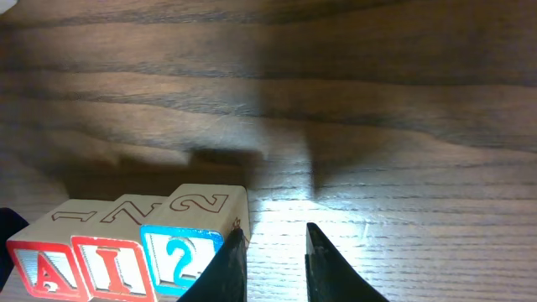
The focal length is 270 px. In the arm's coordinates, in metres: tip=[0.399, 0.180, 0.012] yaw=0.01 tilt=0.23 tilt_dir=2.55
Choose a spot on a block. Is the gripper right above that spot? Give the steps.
Block: pixel (185, 231)
Going straight down, the gripper lands at: (274, 219)
Error right in the picture: about -0.024 m
Error up in the picture: about 0.011 m (measured parallel to the ground, though from here the point appears below the landing spot)
Picture right, in the arm's axes = (cos(yaw), sin(yaw)) = (cos(0.01), sin(0.01)) = (1.000, 0.010)
Picture up, in the arm's axes = (-sin(yaw), cos(yaw)) = (-0.010, 1.000)
Move = error right * picture right + error up * picture up = -0.024 * (1.000, 0.010) + 0.011 * (-0.010, 1.000) = (-0.024, 0.011) m
Target = tip + move = (0.399, 0.180) + (-0.024, 0.011) = (0.375, 0.191) m
Distance to move = sqrt((-0.024)^2 + 0.011^2) = 0.026 m
Lined up (within 0.02 m)? 0.026 >= 0.02, so no
